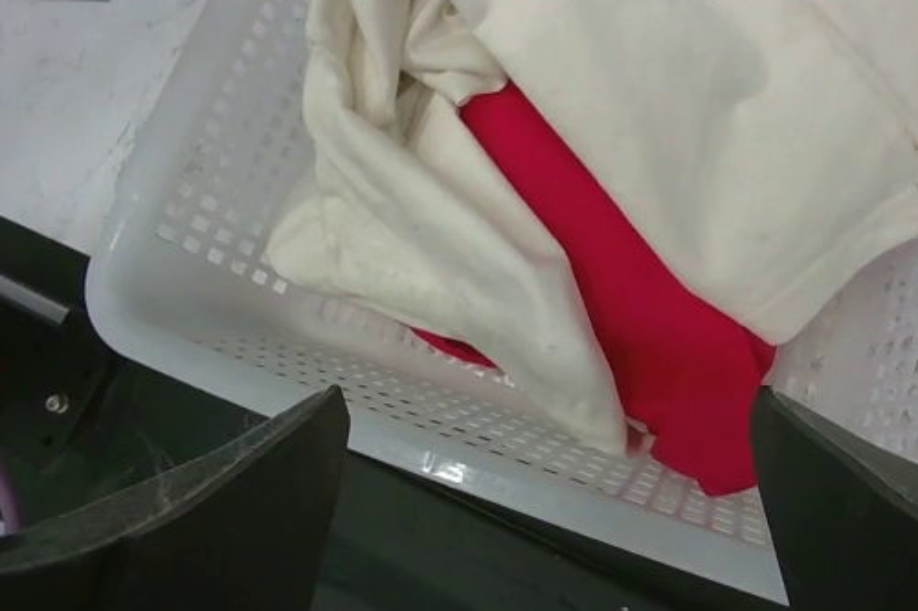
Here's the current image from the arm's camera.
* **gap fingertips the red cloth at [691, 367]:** 16.1cm
